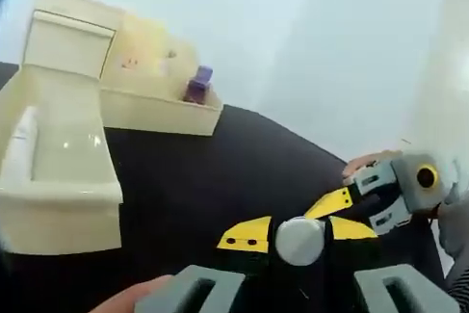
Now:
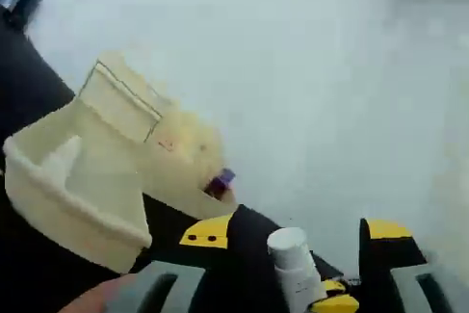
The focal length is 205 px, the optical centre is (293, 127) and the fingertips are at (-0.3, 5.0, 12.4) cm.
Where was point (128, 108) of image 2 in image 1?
[77, 39]
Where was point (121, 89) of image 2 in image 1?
[65, 23]
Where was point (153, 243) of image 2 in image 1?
[125, 195]
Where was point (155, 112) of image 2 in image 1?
[107, 28]
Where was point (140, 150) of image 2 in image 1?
[100, 82]
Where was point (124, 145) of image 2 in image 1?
[82, 83]
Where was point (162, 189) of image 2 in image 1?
[132, 115]
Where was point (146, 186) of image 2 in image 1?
[114, 119]
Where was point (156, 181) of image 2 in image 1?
[125, 109]
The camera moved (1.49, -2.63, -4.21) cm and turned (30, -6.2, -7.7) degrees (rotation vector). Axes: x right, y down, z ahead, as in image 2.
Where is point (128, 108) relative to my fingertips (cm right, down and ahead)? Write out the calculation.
Same point in image 1: (77, 39)
Lens distortion: too large to triangulate
Estimated depth ≈ 20.9 cm
Right of the camera ≈ -22.5 cm
Down from the camera ≈ -2.6 cm
From the fingertips = (right, down, depth) − fingertips = (-22.5, -2.6, 20.9) − (-0.3, 5.0, 12.4) = (-22.2, -7.6, 8.5) cm
If I closed now, would that point be between the fingertips? no
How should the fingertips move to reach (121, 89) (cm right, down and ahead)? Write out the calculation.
Same point in image 1: (65, 23)
Lens distortion: too large to triangulate
Estimated depth ≈ 19.6 cm
Right of the camera ≈ -22.9 cm
Down from the camera ≈ -5.1 cm
From the fingertips = (right, down, depth) − fingertips = (-22.9, -5.1, 19.6) − (-0.3, 5.0, 12.4) = (-22.6, -10.1, 7.2) cm
If I closed now, would that point be between the fingertips? no
